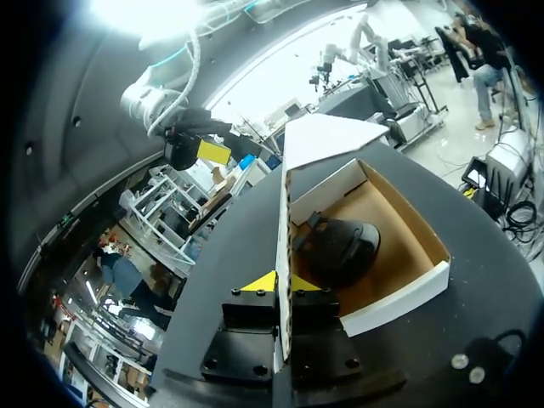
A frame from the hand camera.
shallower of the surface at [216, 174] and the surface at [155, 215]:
surface at [216, 174]
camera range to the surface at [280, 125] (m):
3.96
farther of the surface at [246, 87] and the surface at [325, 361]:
surface at [246, 87]
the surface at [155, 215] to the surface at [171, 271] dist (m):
1.05
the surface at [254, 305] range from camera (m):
0.07
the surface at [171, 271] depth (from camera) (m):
2.69
